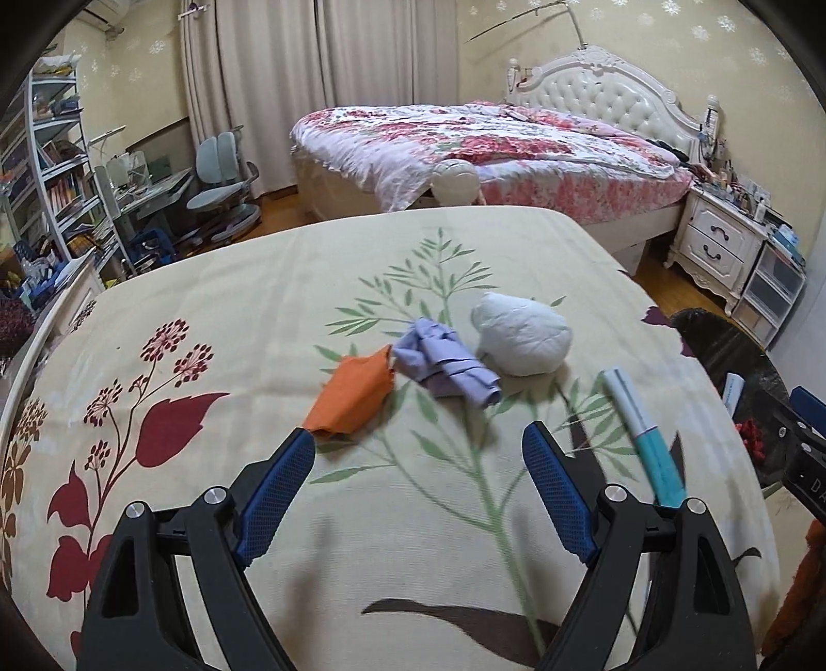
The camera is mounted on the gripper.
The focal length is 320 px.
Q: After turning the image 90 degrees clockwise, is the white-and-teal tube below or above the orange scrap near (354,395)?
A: below
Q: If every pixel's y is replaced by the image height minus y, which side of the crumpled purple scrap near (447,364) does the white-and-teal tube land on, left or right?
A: right
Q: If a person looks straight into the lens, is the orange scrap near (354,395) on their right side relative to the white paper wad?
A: yes
